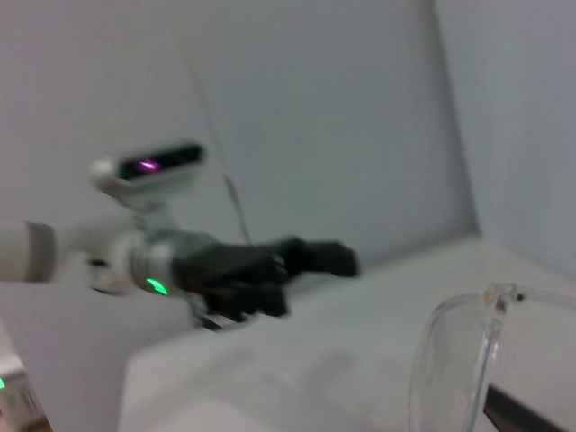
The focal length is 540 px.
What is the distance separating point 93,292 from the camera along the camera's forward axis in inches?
31.76

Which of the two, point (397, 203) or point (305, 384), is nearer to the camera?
point (305, 384)

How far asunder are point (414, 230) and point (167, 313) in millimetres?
417

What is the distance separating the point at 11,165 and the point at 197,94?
0.26m

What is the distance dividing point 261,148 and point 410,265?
11.58 inches

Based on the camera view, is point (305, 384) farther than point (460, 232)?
No

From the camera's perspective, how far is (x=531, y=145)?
68.2cm

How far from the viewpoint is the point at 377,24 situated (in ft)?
2.58

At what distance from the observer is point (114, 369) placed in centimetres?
84.6

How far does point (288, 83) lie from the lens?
2.564ft

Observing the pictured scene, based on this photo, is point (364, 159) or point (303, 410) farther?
point (364, 159)

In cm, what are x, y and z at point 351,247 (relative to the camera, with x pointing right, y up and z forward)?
(9.3, -4.8, 88.1)

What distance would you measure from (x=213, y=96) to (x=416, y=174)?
1.121 ft

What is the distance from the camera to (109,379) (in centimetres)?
84.8

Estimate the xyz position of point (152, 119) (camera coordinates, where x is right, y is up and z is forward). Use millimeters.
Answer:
(-195, 135, 753)

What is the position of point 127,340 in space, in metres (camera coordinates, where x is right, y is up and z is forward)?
(-0.254, -0.188, 0.837)

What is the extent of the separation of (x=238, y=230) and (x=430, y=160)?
325 mm

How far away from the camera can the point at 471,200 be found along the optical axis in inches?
35.55

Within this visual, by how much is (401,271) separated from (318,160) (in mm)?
214

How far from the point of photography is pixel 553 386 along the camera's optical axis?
527 mm

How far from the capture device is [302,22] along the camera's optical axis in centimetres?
76.1
